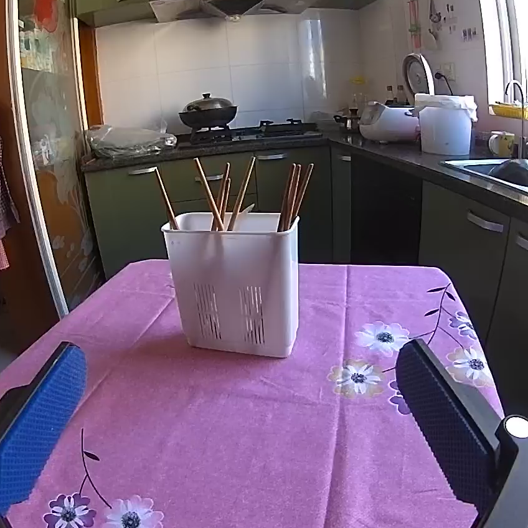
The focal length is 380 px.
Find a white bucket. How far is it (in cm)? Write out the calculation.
Position in the image: (234, 282)
Opposite edges: (174, 284), (297, 284)
Size in the image = 297 - 174 = 123 px
Actual size ≈ 14.0 cm
Distance = focal length × actual size / size in the image = 380 × 14.0 / 123 = 43.3 cm
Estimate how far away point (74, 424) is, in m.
0.34
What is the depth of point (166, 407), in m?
0.37
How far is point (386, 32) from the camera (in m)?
1.90
